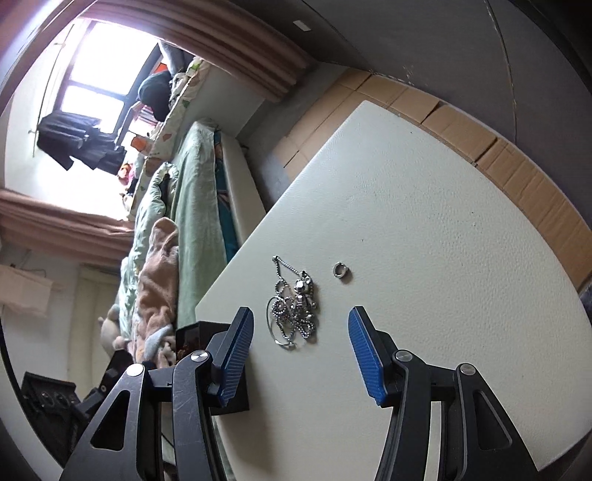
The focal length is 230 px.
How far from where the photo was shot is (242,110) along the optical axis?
4.488 feet

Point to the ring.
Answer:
[340, 270]

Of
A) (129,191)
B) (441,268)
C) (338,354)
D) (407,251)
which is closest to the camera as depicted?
(441,268)

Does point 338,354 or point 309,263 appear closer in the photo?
point 338,354

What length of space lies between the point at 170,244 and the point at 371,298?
0.599m

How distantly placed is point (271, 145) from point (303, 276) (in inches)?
50.15

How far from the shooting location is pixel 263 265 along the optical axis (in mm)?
271

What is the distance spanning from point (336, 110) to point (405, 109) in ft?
1.237

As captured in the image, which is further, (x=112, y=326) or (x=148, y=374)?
(x=112, y=326)

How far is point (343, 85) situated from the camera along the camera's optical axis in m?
0.922

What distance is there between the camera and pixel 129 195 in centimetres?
174.9

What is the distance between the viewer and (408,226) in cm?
15.1

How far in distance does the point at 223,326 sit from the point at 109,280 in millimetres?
2522

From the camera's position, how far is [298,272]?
0.224 metres

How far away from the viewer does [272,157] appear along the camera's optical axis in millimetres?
1219

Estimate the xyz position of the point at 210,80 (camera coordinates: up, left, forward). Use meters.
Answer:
(1.156, 0.591, 1.098)

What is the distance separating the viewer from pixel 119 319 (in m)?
1.186

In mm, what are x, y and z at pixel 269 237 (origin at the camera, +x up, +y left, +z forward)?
(21, 37, 275)

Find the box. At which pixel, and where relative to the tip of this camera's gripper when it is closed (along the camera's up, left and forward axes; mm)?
(200, 333), offset (-53, 114, 104)
